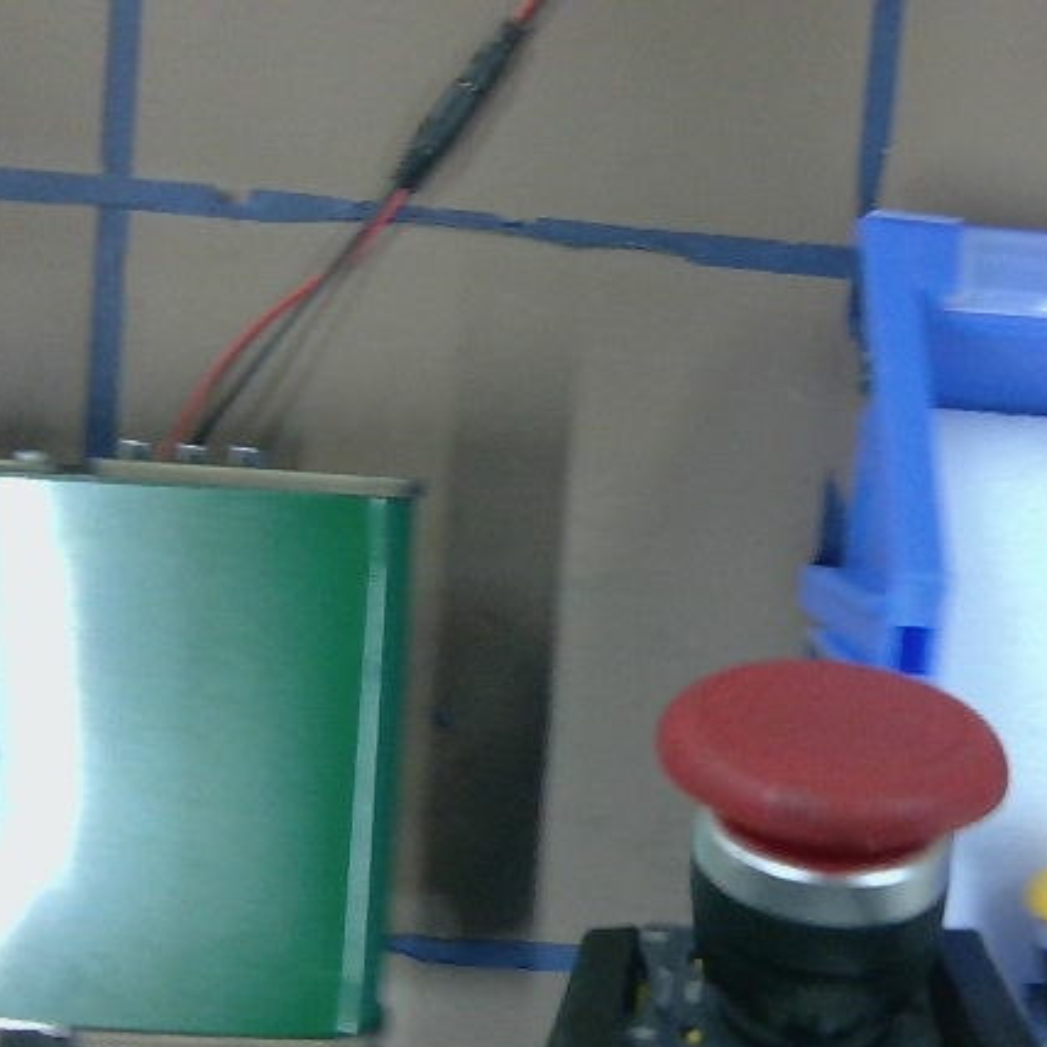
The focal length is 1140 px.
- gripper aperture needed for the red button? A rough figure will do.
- 0.04 m
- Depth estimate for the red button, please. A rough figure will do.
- 0.13 m
